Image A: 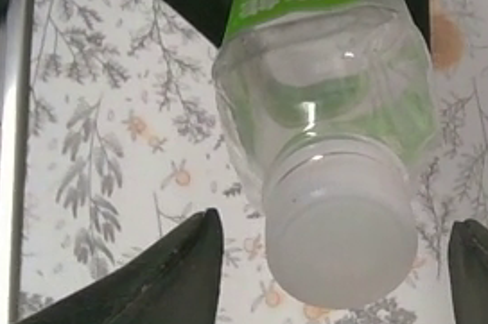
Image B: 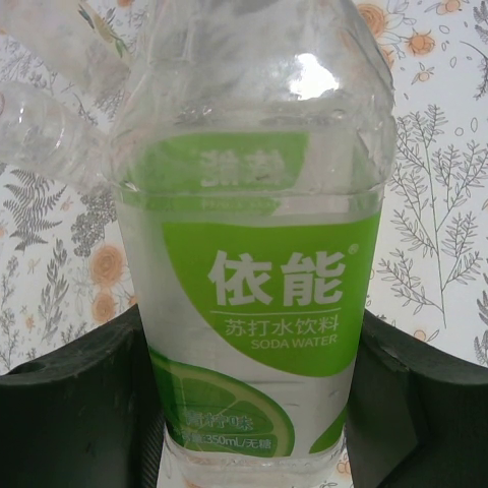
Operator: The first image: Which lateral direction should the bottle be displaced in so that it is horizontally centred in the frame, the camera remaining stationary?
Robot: Left.
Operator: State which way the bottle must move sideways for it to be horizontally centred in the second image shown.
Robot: Right.
